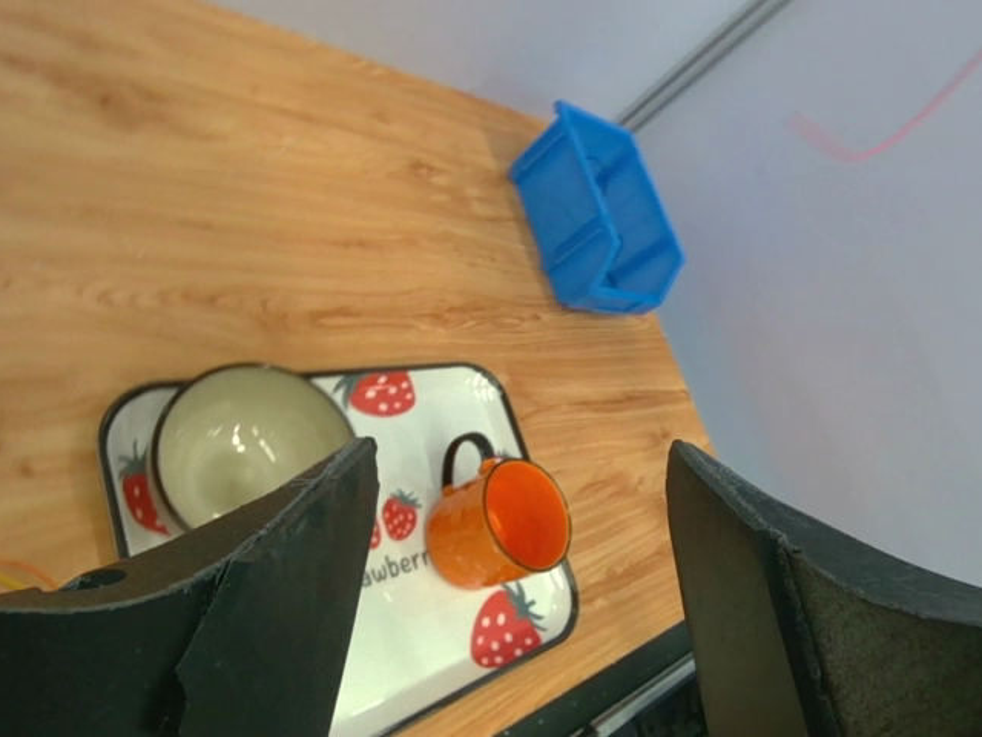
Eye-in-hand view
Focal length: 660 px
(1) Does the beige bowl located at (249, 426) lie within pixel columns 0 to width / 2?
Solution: yes
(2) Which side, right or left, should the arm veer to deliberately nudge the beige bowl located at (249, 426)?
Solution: left
